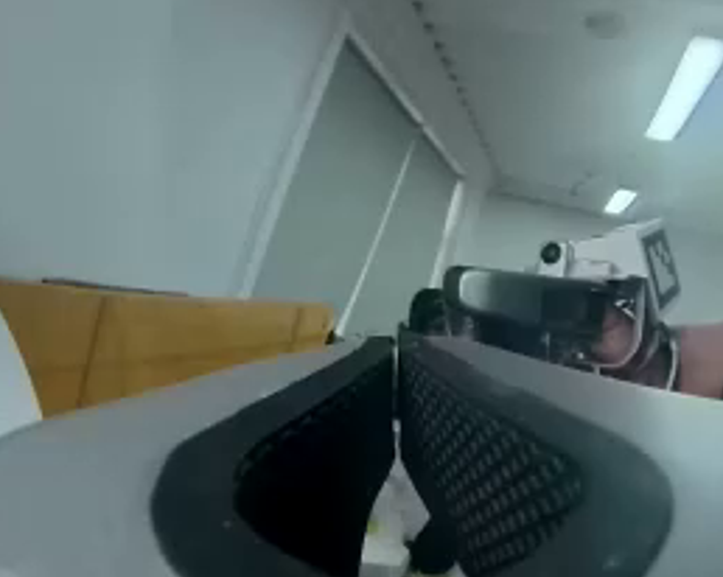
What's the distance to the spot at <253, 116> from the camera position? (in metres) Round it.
1.5 m.

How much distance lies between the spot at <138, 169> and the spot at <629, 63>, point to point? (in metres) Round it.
2.3 m.

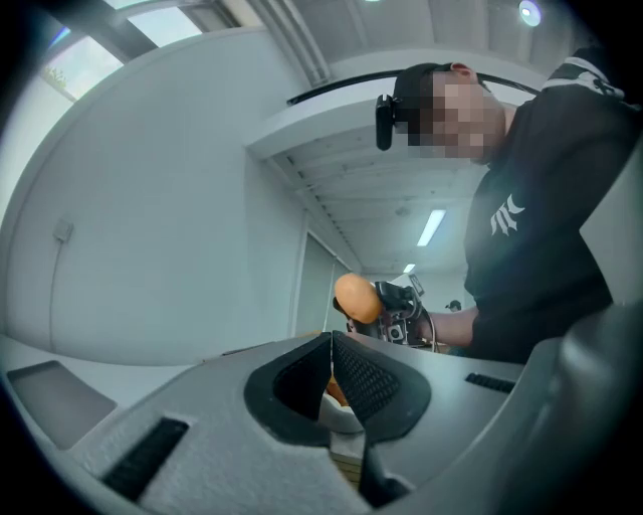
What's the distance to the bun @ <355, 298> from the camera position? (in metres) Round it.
0.2 m.

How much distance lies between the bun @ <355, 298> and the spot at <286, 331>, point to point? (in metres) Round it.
1.6 m.

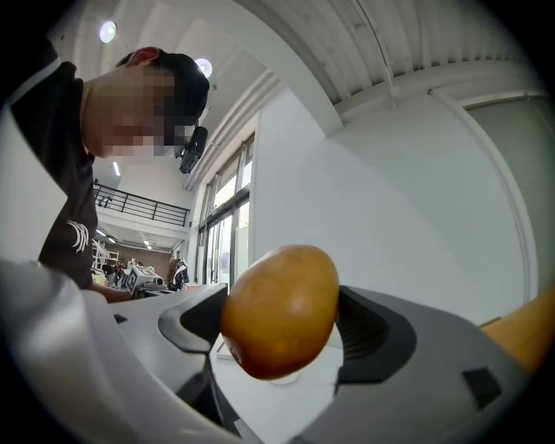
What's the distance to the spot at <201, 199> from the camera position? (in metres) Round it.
4.6 m.

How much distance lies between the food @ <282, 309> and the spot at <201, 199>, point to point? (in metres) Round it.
5.5 m.

